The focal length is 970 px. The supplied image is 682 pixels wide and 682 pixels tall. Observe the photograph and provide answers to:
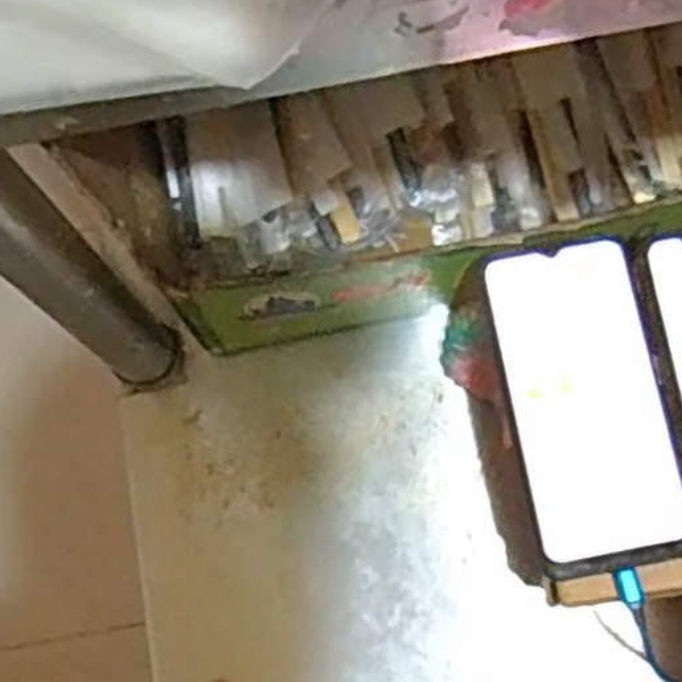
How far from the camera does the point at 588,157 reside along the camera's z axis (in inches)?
22.69

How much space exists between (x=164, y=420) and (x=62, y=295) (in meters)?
0.147

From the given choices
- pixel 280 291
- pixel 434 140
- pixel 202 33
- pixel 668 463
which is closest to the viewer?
pixel 202 33

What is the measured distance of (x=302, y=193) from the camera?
548 millimetres

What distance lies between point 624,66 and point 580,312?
7.45 inches

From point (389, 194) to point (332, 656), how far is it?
0.260 meters

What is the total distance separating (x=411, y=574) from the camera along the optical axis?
0.537 m

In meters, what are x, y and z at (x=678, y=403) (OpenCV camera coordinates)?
(0.162, 0.030, 0.457)

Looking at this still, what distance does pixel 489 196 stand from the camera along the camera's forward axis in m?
0.567

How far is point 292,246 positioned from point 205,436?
12.5 cm

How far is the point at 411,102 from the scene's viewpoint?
570 mm

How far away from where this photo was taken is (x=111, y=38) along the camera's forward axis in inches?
10.96

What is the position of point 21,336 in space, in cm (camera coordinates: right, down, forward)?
(-43.5, -0.3, 137.8)

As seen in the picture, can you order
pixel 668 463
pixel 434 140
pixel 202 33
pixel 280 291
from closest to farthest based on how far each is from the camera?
pixel 202 33, pixel 668 463, pixel 280 291, pixel 434 140

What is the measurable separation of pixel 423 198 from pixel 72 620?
1.005 meters

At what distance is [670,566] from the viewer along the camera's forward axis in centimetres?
44.4

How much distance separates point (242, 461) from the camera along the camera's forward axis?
57.0cm

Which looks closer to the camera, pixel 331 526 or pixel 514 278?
pixel 514 278

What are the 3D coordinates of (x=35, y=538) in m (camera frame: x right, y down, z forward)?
(-0.419, 0.273, 1.352)

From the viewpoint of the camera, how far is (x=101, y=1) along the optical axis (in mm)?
261

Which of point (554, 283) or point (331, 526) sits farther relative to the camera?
point (331, 526)

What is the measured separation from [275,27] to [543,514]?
0.861 feet

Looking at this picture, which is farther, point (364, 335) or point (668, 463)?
point (364, 335)
